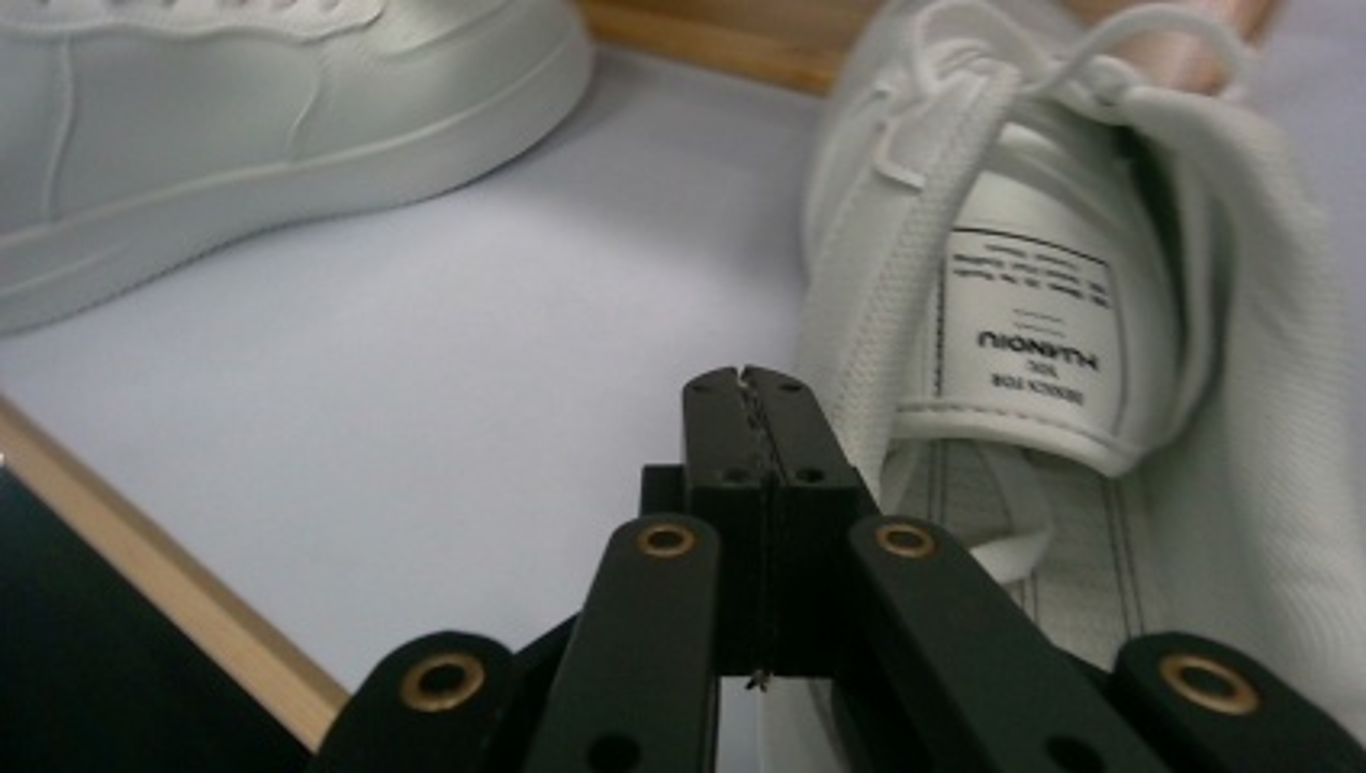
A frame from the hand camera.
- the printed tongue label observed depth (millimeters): 150
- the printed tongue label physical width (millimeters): 38
